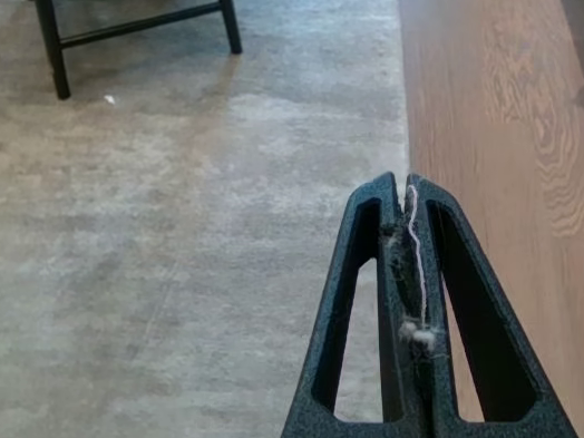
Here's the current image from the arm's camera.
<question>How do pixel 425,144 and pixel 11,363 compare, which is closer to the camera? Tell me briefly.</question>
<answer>Pixel 11,363.</answer>
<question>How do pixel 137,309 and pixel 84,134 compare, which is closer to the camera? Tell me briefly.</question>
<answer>Pixel 137,309.</answer>
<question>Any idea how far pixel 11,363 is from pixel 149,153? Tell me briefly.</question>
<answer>approx 1.6 ft</answer>
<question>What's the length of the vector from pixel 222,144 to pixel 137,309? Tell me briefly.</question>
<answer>It's about 1.4 ft.</answer>
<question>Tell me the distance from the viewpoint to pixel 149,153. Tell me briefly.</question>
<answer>Roughly 5.0 ft from the viewpoint.</answer>
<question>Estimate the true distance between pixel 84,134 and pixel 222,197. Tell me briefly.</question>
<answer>Straight line: 1.1 ft.</answer>
